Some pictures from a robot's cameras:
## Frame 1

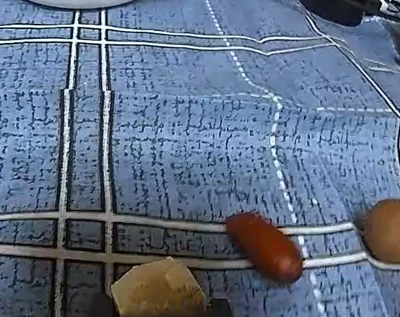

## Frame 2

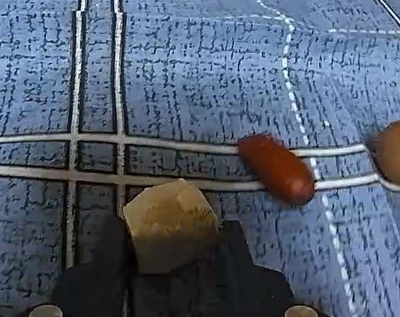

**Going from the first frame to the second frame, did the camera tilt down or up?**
down

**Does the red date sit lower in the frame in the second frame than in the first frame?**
no

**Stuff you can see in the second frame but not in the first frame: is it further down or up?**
down

